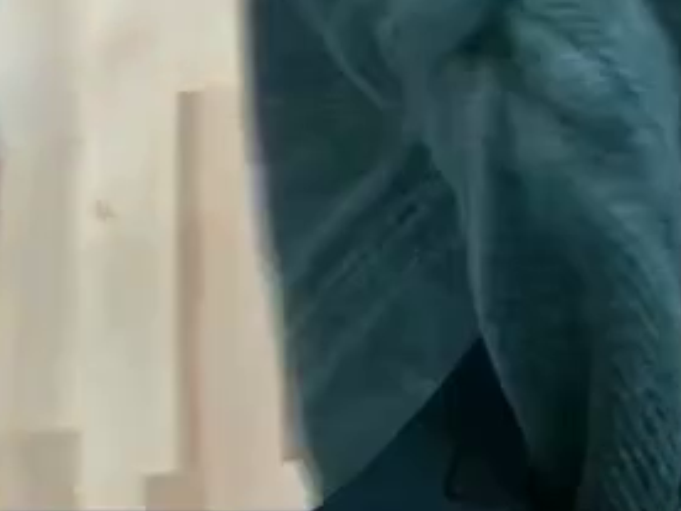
Report the point-to-point distance between the surface at 188,178 and the surface at 467,428.
Answer: 29.3 cm
Is it the surface at 114,90 or the surface at 467,428 that's closer to the camera?
Answer: The surface at 467,428
How far does the camera sit from the surface at 188,178?
Answer: 35.1 cm
